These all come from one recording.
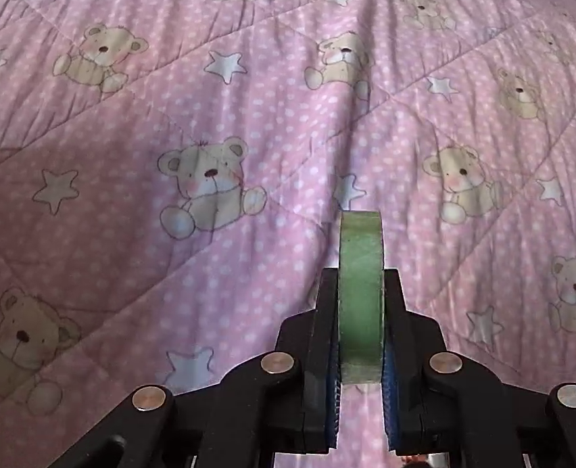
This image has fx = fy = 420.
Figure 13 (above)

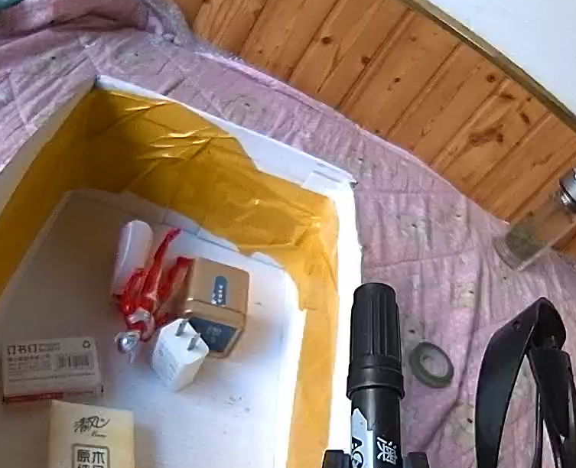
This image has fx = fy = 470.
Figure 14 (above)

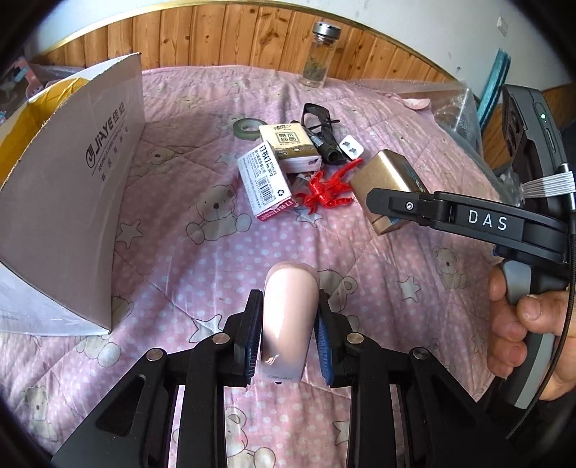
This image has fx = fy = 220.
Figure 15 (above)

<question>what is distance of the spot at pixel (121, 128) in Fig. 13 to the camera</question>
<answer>22.8 cm</answer>
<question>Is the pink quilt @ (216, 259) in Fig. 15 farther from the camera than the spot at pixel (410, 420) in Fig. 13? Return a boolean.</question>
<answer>True</answer>
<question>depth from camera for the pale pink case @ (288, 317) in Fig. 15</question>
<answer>8.7 cm</answer>
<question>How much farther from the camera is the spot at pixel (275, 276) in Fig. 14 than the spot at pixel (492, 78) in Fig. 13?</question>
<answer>12.5 cm</answer>
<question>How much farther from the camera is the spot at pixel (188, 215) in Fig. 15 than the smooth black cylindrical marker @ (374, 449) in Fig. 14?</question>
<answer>7.4 cm</answer>
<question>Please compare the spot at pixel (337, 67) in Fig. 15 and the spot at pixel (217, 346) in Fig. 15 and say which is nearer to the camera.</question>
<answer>The spot at pixel (217, 346) in Fig. 15</answer>
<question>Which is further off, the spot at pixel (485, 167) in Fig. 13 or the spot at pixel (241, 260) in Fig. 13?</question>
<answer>The spot at pixel (485, 167) in Fig. 13</answer>
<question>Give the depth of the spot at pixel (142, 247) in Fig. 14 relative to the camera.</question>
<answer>34.3 cm</answer>
